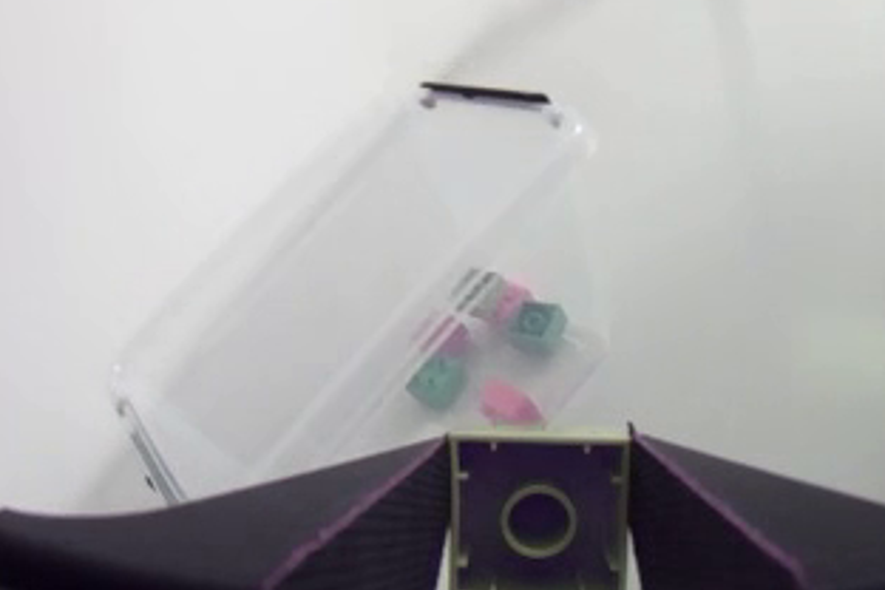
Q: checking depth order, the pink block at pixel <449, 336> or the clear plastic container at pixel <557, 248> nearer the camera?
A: The pink block
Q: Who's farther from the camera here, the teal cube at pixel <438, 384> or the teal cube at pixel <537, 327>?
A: The teal cube at pixel <537, 327>
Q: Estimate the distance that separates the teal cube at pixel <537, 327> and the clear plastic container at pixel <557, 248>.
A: 4.7 centimeters
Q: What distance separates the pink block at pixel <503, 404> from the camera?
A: 37.0 centimeters
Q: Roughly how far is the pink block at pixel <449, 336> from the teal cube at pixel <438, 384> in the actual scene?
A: 2.7 centimeters
